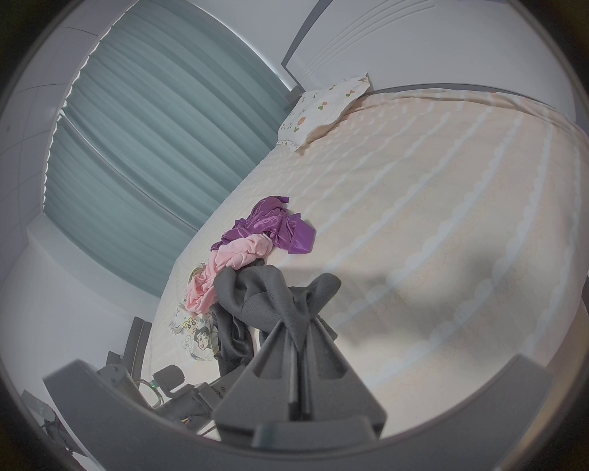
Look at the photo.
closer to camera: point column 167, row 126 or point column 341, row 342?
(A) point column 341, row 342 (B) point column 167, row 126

(A) point column 341, row 342

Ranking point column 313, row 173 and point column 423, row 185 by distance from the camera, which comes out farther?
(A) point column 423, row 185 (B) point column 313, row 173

(B) point column 313, row 173

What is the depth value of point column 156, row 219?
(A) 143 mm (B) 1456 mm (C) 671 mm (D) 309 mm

(B) 1456 mm

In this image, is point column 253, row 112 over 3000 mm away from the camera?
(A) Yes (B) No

(B) No

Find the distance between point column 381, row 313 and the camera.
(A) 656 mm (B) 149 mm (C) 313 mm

(B) 149 mm

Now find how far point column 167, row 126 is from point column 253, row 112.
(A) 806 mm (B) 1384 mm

(A) 806 mm

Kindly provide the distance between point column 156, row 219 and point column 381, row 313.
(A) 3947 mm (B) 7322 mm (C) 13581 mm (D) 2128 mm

(D) 2128 mm

